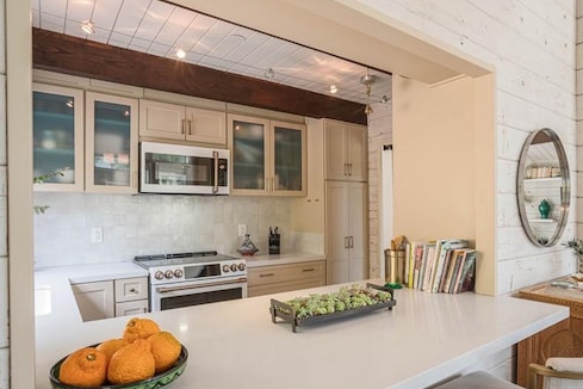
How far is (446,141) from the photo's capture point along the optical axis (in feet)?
6.59

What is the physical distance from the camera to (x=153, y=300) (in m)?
2.81

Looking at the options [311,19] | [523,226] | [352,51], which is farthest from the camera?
[523,226]

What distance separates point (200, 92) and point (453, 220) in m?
2.26

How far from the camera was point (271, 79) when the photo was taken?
3476 millimetres

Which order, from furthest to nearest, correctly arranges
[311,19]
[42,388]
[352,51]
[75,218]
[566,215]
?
[75,218], [566,215], [352,51], [311,19], [42,388]

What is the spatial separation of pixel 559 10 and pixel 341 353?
264cm

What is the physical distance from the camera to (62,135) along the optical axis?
2.82m

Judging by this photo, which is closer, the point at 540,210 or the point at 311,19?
the point at 311,19

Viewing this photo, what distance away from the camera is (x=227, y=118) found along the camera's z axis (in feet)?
11.8

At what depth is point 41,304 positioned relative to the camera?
6.36ft

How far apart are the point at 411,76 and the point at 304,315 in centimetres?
138

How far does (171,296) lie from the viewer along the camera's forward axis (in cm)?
286

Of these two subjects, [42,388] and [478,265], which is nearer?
[42,388]

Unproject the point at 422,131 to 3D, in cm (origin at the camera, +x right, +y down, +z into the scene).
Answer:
(74, -35, 212)

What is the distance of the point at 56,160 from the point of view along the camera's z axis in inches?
110

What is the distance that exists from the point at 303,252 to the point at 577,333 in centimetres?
264

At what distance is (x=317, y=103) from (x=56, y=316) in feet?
9.72

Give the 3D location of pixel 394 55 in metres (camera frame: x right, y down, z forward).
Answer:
(0.46, -0.61, 1.69)

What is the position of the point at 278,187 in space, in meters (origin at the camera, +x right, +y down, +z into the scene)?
(-0.13, -0.06, 3.90)

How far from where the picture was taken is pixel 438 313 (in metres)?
1.48

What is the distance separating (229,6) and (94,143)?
6.95 feet

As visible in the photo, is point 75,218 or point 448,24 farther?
point 75,218
